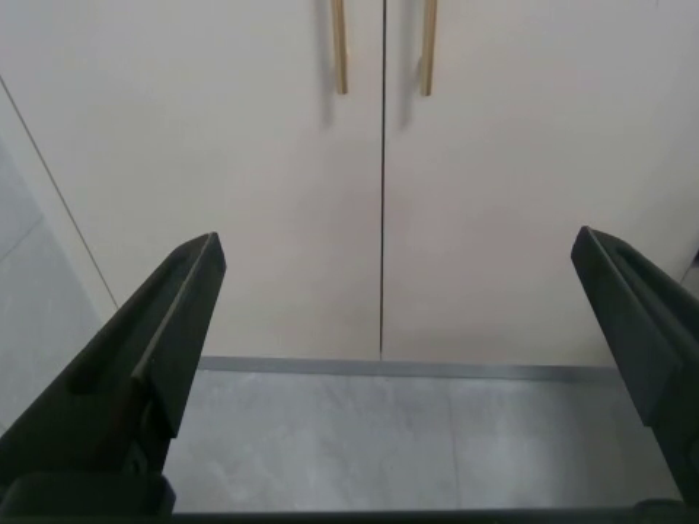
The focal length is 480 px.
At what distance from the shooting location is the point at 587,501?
714mm

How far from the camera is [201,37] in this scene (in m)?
0.453

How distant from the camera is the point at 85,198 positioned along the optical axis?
59.9cm

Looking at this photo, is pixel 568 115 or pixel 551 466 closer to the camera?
pixel 568 115

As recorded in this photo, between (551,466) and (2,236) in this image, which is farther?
(551,466)

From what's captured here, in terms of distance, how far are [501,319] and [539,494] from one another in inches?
11.56

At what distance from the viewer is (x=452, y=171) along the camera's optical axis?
20.81 inches

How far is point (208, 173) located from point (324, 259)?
0.180m

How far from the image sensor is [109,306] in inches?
29.03

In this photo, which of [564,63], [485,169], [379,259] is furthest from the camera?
[379,259]

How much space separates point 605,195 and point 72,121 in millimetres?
602

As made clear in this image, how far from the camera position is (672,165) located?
50.2 cm

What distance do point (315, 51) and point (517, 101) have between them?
205 mm

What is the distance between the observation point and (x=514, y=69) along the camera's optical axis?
44.8cm

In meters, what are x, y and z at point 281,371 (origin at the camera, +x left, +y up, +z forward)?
(0.132, -0.214, 0.930)

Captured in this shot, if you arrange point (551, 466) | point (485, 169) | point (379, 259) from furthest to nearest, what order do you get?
point (551, 466) → point (379, 259) → point (485, 169)

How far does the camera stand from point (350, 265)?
638 millimetres

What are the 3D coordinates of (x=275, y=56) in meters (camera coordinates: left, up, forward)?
(0.071, 0.198, 0.458)

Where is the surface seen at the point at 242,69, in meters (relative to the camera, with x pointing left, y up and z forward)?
(0.105, 0.190, 0.470)

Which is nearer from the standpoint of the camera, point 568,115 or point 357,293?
point 568,115

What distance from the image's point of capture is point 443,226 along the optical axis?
582mm

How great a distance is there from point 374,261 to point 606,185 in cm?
29.0

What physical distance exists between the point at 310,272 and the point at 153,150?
24.6cm
